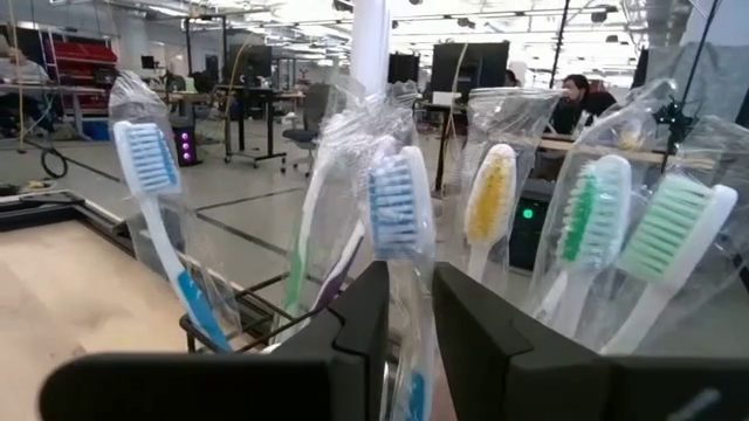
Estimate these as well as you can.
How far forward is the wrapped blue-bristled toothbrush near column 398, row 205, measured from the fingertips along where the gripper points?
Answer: Approx. 0.5 centimeters
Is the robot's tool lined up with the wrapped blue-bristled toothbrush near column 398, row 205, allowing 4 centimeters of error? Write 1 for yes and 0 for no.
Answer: 1
